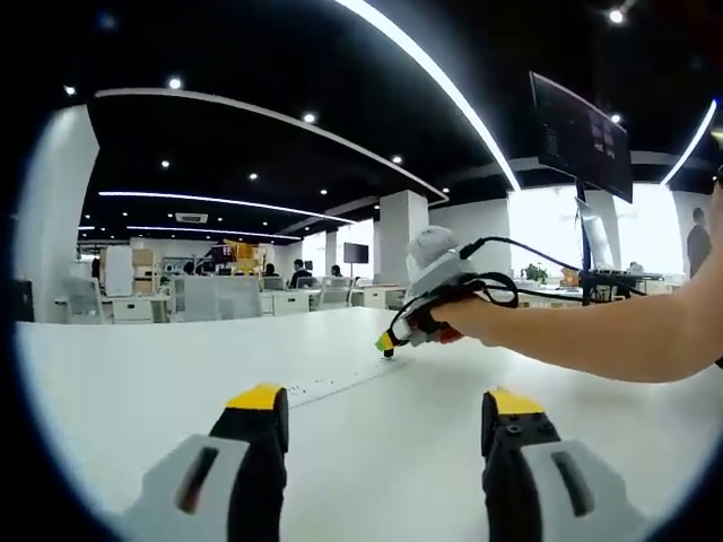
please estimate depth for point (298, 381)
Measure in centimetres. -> Approx. 28.6 centimetres.
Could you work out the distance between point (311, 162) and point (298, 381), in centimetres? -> Approx. 412.0 centimetres.
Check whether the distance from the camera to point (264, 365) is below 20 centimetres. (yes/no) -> No.
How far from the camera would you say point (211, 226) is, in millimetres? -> Approx. 5024 millimetres.
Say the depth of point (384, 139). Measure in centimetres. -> Approx. 320.0 centimetres.
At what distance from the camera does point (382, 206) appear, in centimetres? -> Approx. 483.8 centimetres.
